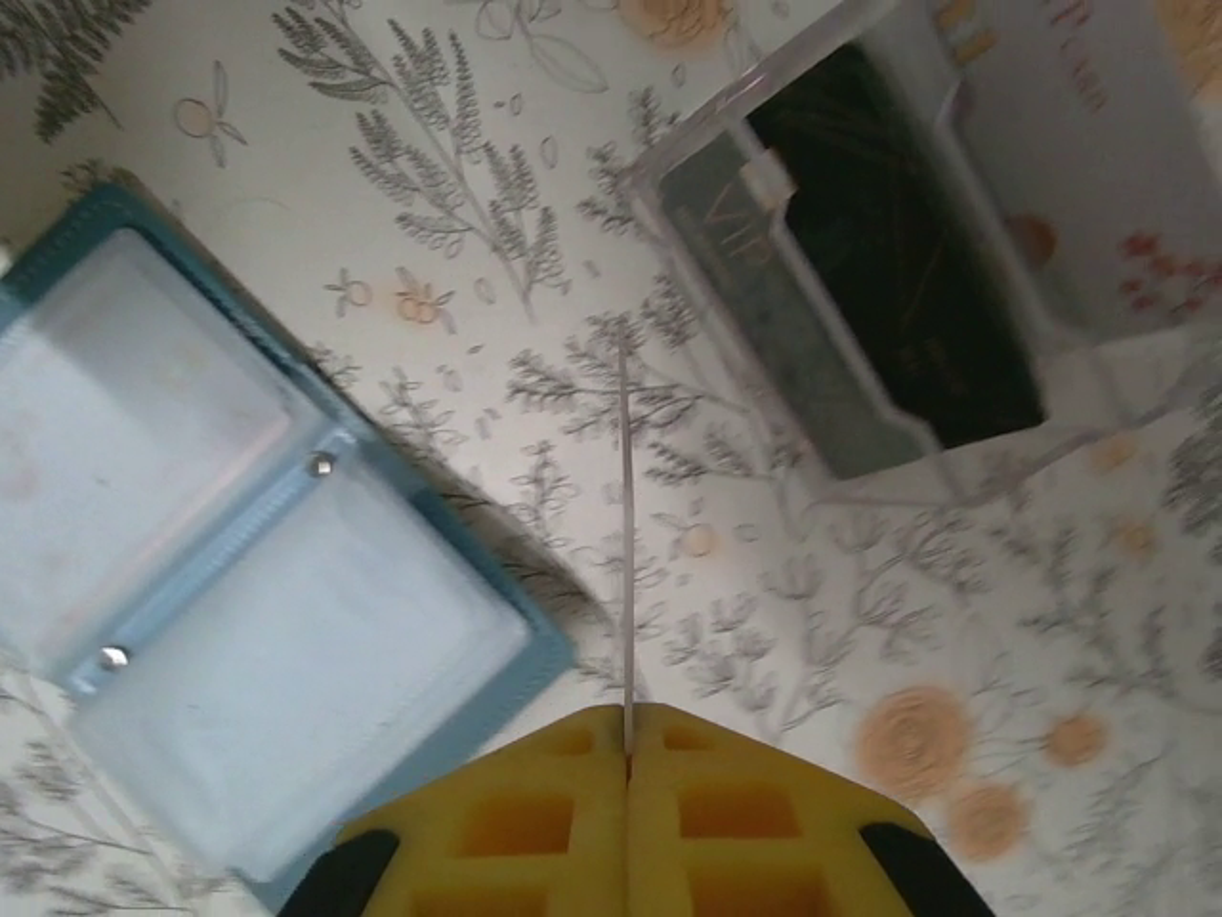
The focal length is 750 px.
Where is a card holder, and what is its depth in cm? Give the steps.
Pixel: (281, 639)
Opposite edges: (55, 680), (353, 407)
Span in the image = sqrt((353 - 55)**2 + (680 - 407)**2) = 404 px
Real span ~ 10.1 cm
Distance from the camera = focal length * real span / span in the image = 750 * 10.1 / 404 = 18.8 cm
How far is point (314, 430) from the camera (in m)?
0.177
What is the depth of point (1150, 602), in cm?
22.9
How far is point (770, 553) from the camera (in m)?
0.209
